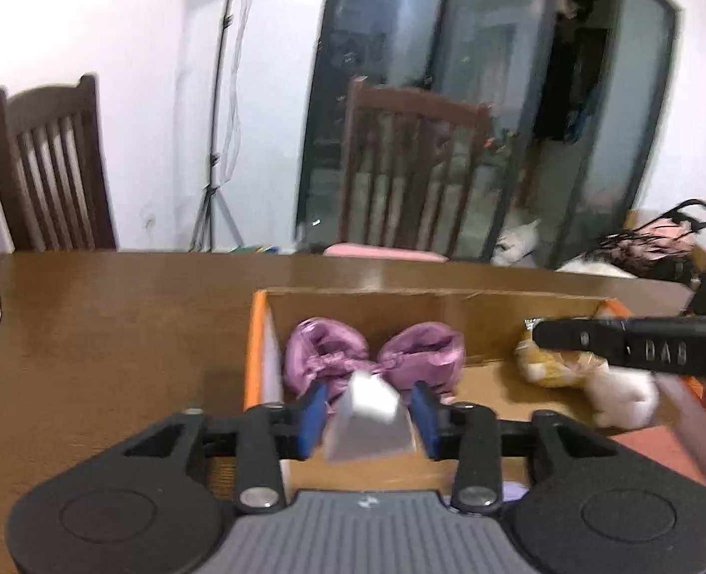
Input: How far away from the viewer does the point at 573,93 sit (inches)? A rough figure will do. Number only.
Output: 87
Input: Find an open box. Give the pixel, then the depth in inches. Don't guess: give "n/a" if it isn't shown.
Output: 424,304, 11 inches
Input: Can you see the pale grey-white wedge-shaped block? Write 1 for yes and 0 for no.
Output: 1
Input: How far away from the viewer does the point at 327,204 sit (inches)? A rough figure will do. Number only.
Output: 75
